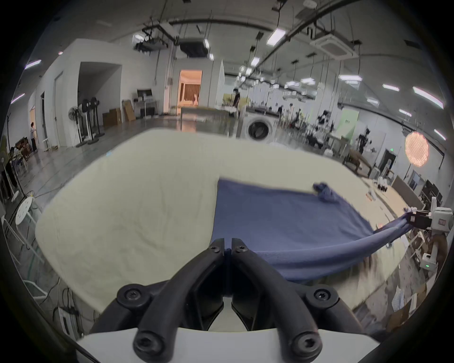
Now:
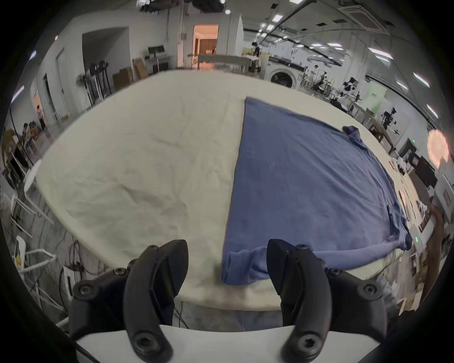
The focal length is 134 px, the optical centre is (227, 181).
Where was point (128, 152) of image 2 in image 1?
[125, 249]
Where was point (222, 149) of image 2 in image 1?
[197, 251]
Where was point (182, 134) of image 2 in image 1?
[165, 236]
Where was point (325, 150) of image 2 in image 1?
[288, 227]
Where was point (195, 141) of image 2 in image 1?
[176, 244]
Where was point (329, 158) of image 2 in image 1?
[291, 235]
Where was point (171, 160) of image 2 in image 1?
[160, 263]
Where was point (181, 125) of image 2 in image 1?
[163, 224]
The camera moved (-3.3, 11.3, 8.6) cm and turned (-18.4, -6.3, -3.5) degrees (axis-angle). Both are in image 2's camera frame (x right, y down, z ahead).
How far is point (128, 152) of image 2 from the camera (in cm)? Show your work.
Match in image 1: (125, 249)
Lens distortion: too large to triangulate
Depth by eye ≈ 19.3 cm
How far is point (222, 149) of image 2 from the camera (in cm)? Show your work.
Match in image 1: (197, 251)
Lens distortion: too large to triangulate
Depth by eye ≈ 22.3 cm
